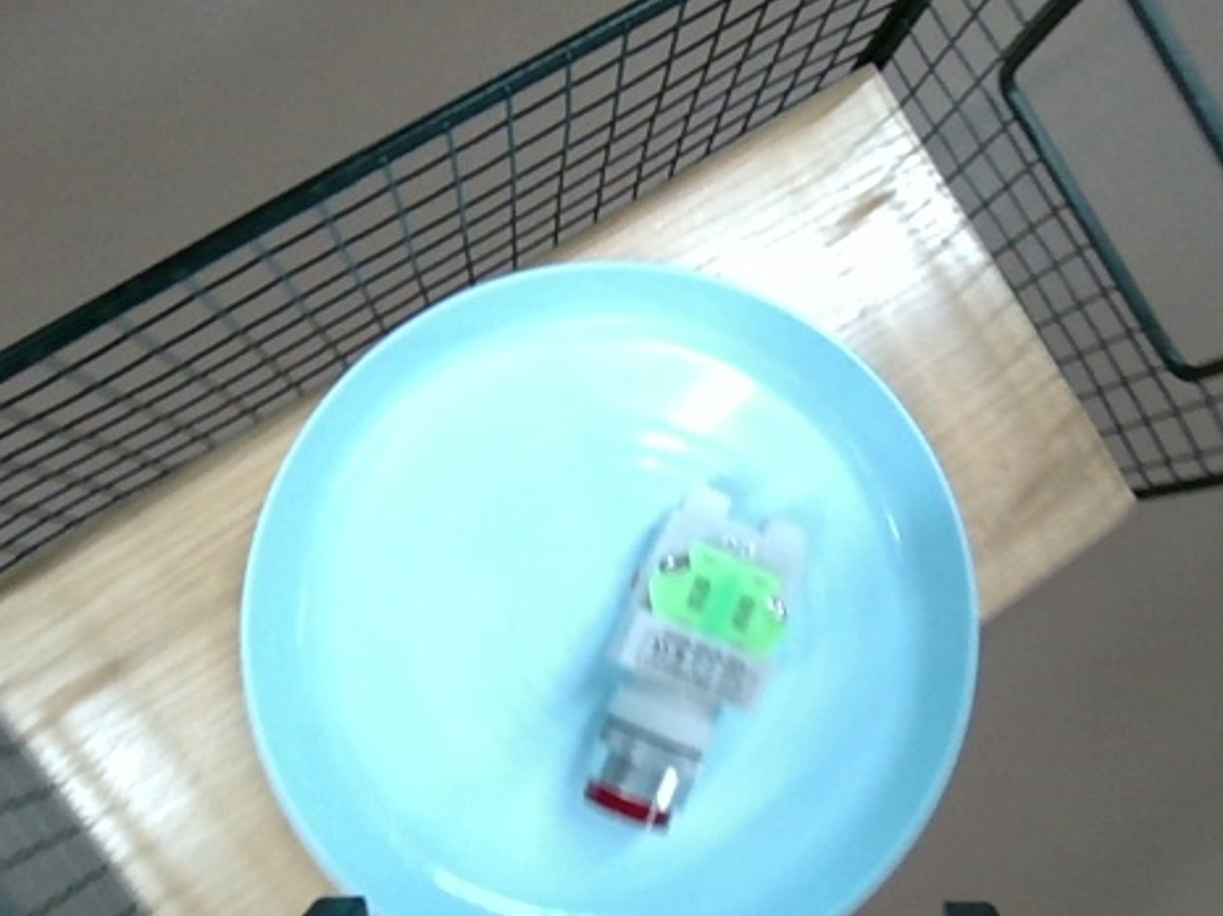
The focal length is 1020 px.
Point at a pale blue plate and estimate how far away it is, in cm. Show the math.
Location: (474, 493)
Endpoints: (243, 633), (974, 633)
Apparent span = 974 - 243 = 731 px
True span: about 18.4 cm
Distance = focal length * true span / apparent span = 1020 * 18.4 / 731 = 25.7 cm
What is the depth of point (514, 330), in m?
0.259
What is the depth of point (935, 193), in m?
0.299
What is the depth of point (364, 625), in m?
0.258
